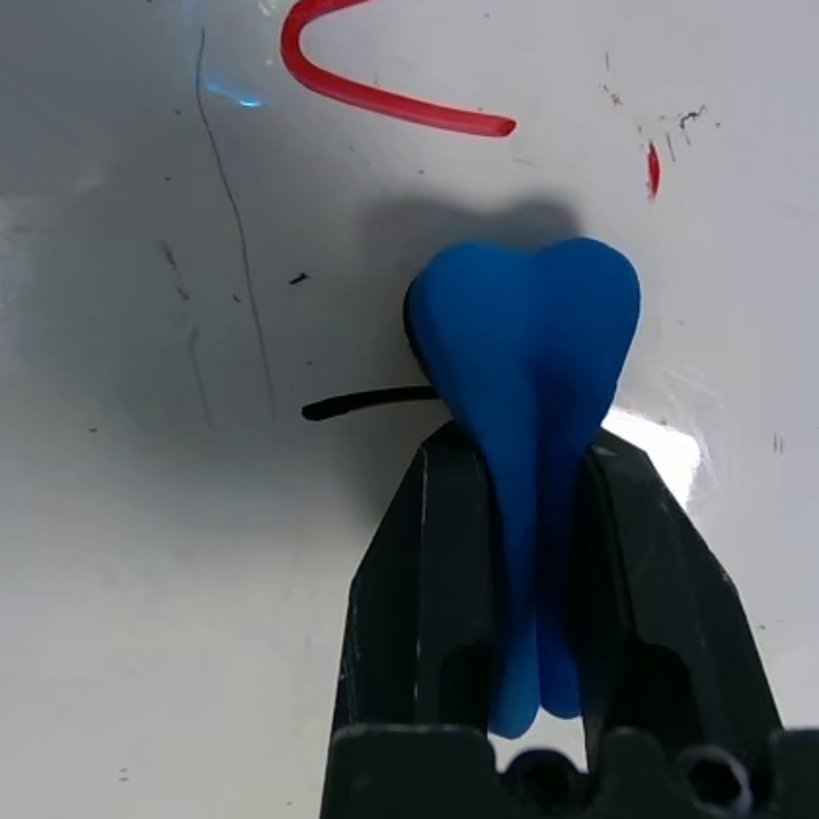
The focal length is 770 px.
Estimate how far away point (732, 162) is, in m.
0.130
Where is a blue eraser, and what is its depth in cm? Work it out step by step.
Position in the image: (525, 348)
Opposite edges: (520, 248), (537, 712)
Apparent size = sqrt((537 - 520)^2 + (712 - 248)^2) = 464 px
True size: about 6.8 cm
Distance = focal length * true size / apparent size = 770 * 6.8 / 464 = 11.3 cm
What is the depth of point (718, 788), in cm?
6.5
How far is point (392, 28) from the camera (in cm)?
11.5
